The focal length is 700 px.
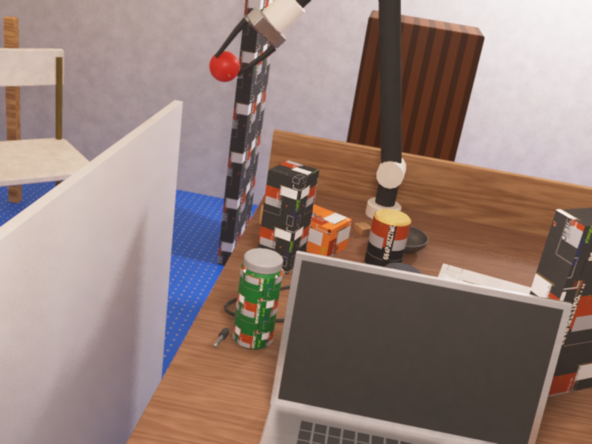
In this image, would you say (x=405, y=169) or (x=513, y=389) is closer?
(x=513, y=389)

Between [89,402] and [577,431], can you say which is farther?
[89,402]

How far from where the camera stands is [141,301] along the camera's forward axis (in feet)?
5.538

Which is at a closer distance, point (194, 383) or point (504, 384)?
point (504, 384)

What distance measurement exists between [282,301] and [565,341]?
46.7cm

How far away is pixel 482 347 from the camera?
907mm

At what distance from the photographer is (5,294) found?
3.276 ft

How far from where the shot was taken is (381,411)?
3.087ft

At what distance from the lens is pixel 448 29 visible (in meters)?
2.226

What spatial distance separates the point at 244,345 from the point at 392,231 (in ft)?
1.353

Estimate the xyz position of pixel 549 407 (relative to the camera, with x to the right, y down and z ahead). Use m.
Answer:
(0.383, 0.280, 1.058)

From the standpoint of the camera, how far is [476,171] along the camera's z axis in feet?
5.432

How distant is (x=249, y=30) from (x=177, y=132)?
1.188 meters

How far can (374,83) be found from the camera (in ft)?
7.613

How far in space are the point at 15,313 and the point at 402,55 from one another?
1596 millimetres

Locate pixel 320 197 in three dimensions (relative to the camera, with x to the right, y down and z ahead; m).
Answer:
(0.058, -0.058, 1.701)

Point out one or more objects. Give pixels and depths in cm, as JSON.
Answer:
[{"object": "can", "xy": [387, 237], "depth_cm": 135.1}, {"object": "plug", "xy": [221, 336], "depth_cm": 109.0}, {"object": "box", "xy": [288, 210], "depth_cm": 127.7}, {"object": "block", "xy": [362, 228], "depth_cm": 153.2}]

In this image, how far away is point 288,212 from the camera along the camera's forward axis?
1.277 metres
